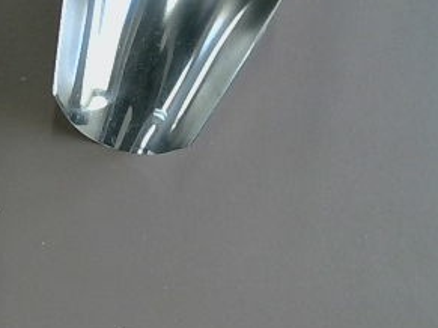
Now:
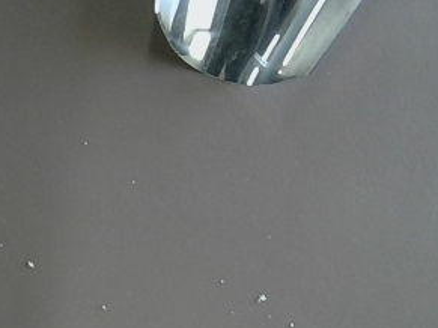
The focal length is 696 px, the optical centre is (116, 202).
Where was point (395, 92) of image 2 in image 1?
[270, 156]
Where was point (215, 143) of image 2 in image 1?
[115, 205]
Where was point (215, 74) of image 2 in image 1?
[112, 145]
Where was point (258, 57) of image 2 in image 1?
[148, 129]
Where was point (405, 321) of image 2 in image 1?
out of view
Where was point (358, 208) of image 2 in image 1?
[244, 259]
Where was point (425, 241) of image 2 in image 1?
[303, 286]
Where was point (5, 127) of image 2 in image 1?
out of view
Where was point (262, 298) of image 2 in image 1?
out of view
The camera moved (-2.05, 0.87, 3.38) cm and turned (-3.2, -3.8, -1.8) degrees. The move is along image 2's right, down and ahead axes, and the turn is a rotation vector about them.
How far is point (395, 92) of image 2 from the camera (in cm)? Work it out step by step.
Same point in image 1: (270, 156)
Lens distortion: small
With the camera's turn undone = (270, 156) rotated by (3.2, 3.8, 1.8) degrees = (322, 121)
Parallax in x = 322 − 395 = -73 px
Pixels from centre = 322 − 116 = 206 px
Depth = (focal length × move right − pixels from centre × move ahead) ÷ parallax = (696 × (-2.05) − 206 × 3.38) ÷ (-73) = (-1426.8 − 696.28) ÷ (-73) = -2123.08 ÷ (-73) = 29.1 cm
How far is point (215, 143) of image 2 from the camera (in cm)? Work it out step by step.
Same point in image 1: (115, 205)
Lens distortion: small
With the camera's turn undone = (115, 205) rotated by (3.2, 3.8, 1.8) degrees = (162, 167)
Parallax in x = 162 − 215 = -53 px
Pixels from centre = 162 − 116 = 46 px
Depth = (focal length × move right − pixels from centre × move ahead) ÷ parallax = (696 × (-2.05) − 46 × 3.38) ÷ (-53) = (-1426.8 − 155.48) ÷ (-53) = -1582.28 ÷ (-53) = 29.9 cm
